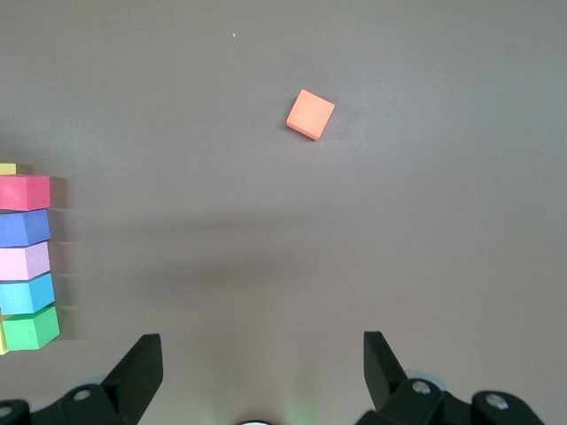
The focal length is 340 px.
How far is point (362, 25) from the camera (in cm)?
60.2
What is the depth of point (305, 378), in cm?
70.4
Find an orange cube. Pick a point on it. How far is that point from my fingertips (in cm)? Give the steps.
Where the fingertips would meet: at (263, 338), depth ≈ 16.4 cm
Orange cube: at (310, 114), depth ≈ 56.9 cm
Ahead = object depth - fingertip depth = 56.9 - 16.4 = 40.5 cm
Right of the fingertips ≈ 5.2 cm
Down from the fingertips ≈ -22.5 cm
Distance = sqrt(ahead^2 + right^2 + down^2) = sqrt(40.5^2 + 5.2^2 + (-22.5)^2) = 46.6 cm
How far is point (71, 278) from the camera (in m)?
0.69
